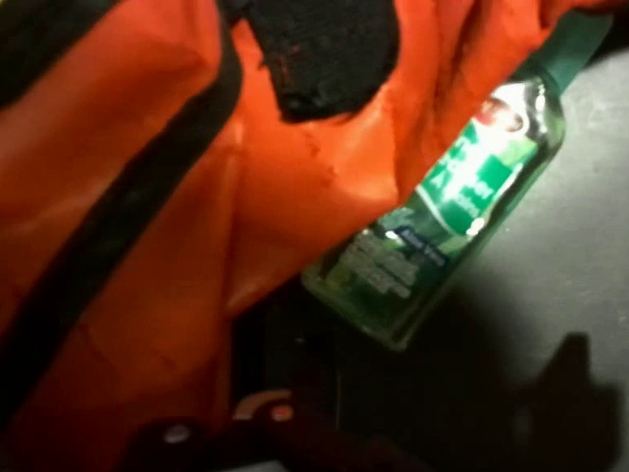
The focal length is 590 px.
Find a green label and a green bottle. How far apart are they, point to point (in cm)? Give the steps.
Green label: pixel (472, 173), depth ≈ 16.4 cm
Green bottle: pixel (382, 279), depth ≈ 16.8 cm
Gap across the image ≈ 3.8 cm
Depth gap = 16.8 − 16.4 = 0.4 cm
Distance = √(gap across the image² + depth gap²) = √(3.8² + 0.4²) = 3.8 cm
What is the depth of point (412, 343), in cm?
19.6
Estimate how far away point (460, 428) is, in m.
0.20
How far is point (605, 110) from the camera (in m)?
0.19
